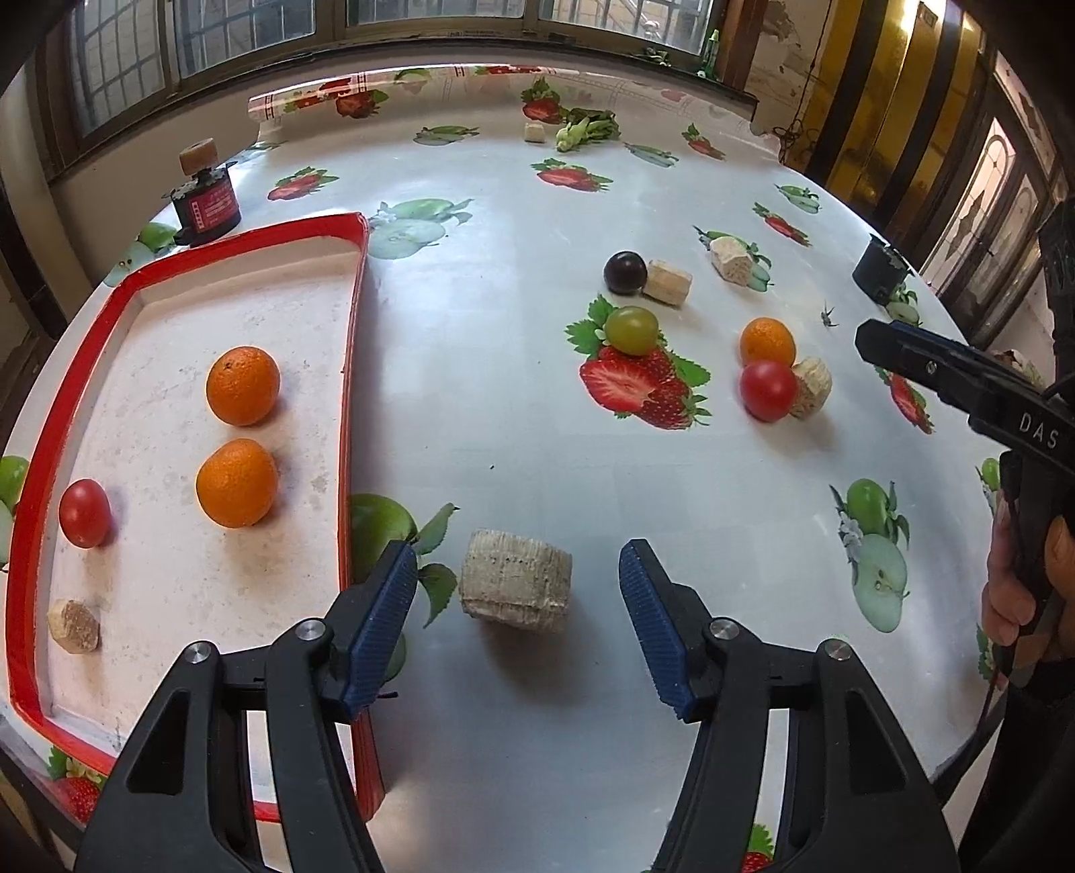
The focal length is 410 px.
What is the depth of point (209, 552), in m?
0.130
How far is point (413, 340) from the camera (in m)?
0.201
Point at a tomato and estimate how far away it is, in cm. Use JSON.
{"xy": [766, 386], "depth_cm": 18.0}
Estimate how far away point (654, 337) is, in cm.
19.7
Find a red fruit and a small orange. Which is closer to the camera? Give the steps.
Red fruit: at (617, 386), depth ≈ 19.6 cm
Small orange: at (244, 377), depth ≈ 14.5 cm
Depths: 14.5 < 19.6
Closer to the camera: small orange
